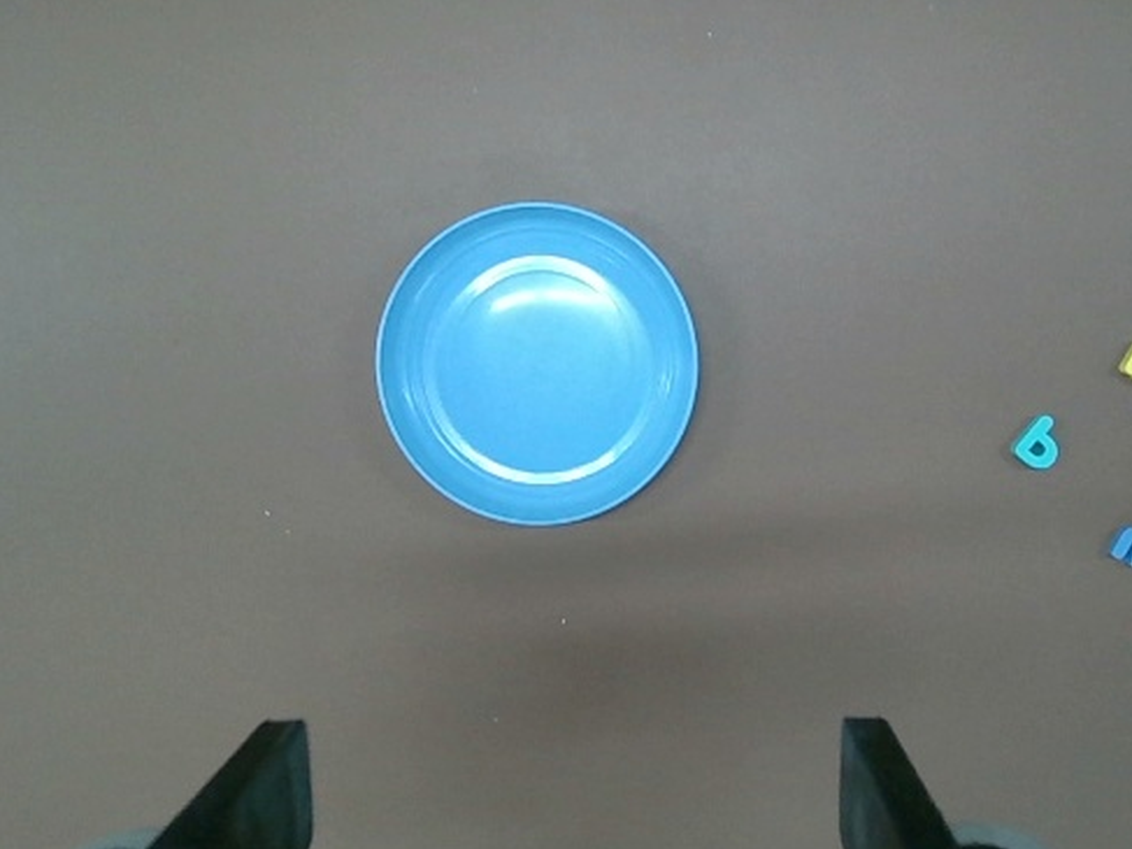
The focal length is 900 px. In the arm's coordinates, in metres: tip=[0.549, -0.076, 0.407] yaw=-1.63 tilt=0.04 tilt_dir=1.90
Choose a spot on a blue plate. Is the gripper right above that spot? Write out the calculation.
Blue plate: at (538, 359)
Going straight down, the gripper lands at: (644, 431)
Offset right in the image ≈ -0.066 m
Offset up in the image ≈ 0.045 m
Image right, in the arm's axes = (cos(yaw), sin(yaw)) = (cos(-1.63), sin(-1.63)) = (-0.059, -0.998)
Image up, in the arm's axes = (-sin(yaw), cos(yaw)) = (0.998, -0.059)
Move = offset right * image right + offset up * image up = -0.066 * (-0.059, -0.998) + 0.045 * (0.998, -0.059) = (0.049, 0.063) m
Goal = tip + move = (0.549, -0.076) + (0.049, 0.063) = (0.598, -0.013) m
Distance to move = sqrt(0.049^2 + 0.063^2) = 0.080 m
Lined up (within 0.02 m)? 0.080 >= 0.02, so no
